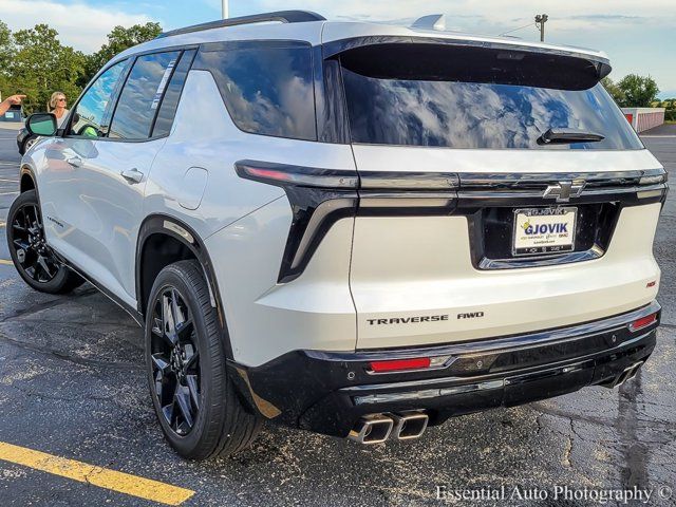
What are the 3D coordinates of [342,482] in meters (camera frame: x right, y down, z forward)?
(0.02, 0.97, 2.80)

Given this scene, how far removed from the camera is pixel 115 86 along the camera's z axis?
13.3ft

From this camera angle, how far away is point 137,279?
3.37m

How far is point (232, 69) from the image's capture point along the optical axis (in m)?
2.81

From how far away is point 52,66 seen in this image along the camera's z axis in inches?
3076

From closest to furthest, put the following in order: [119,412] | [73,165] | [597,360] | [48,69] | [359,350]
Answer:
[359,350] < [597,360] < [119,412] < [73,165] < [48,69]

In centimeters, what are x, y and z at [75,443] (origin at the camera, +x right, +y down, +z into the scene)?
(-122, 88, 309)

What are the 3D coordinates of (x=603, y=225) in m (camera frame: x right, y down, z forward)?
(1.07, -0.11, 2.67)

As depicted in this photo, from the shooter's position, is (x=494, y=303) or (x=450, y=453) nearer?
(x=494, y=303)

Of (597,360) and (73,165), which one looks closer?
(597,360)

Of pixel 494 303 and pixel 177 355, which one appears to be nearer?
pixel 494 303

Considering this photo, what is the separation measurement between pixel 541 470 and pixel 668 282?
385 cm

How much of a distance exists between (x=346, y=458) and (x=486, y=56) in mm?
1819

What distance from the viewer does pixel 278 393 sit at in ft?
7.84

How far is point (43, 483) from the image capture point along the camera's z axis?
2.76 m

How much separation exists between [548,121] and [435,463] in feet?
5.09

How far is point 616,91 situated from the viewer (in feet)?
176

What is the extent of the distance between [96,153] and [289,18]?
161 cm

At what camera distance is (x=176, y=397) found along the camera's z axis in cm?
297

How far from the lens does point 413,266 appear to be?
7.42 feet

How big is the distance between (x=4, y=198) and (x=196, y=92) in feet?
30.3

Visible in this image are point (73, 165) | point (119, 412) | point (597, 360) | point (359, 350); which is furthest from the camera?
point (73, 165)

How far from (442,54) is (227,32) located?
1082 mm
